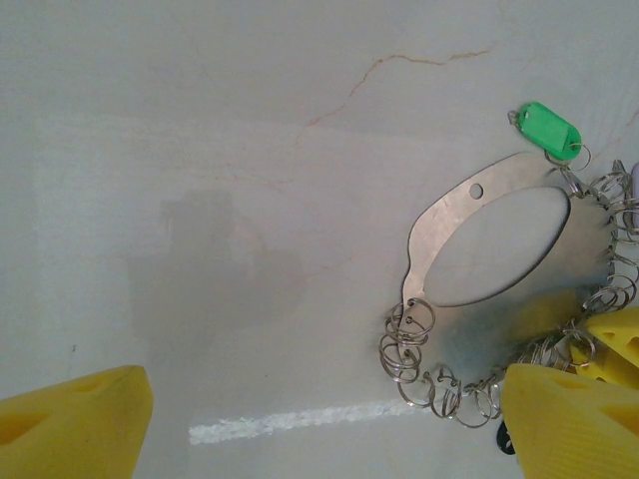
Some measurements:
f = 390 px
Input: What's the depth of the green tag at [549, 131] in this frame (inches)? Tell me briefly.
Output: In this image, the depth of the green tag at [549, 131] is roughly 9.3 inches.
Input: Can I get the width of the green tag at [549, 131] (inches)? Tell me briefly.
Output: Measured across, the green tag at [549, 131] comes to 0.9 inches.
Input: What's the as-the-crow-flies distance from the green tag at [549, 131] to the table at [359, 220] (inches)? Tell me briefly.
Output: The Euclidean distance from the green tag at [549, 131] to the table at [359, 220] measures 5.3 inches.
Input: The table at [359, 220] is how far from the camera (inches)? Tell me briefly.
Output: The distance from the camera to the table at [359, 220] is 8.1 inches.
